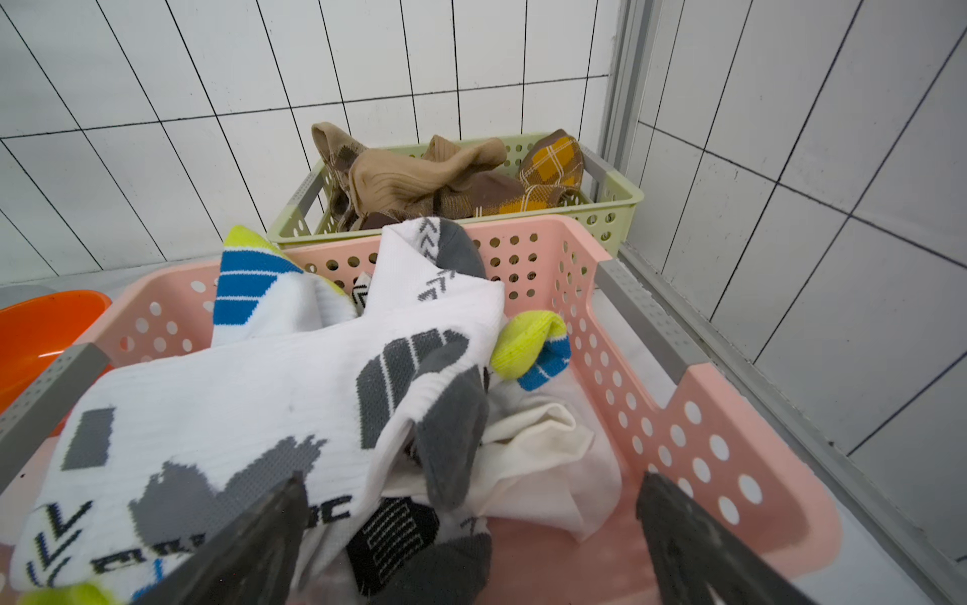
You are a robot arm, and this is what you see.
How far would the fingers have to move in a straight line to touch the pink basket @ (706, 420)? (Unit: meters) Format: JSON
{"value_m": 0.104}
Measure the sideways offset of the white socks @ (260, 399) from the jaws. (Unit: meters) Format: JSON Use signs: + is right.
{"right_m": -0.091}
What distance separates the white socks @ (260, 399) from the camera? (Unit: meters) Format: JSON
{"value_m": 0.146}
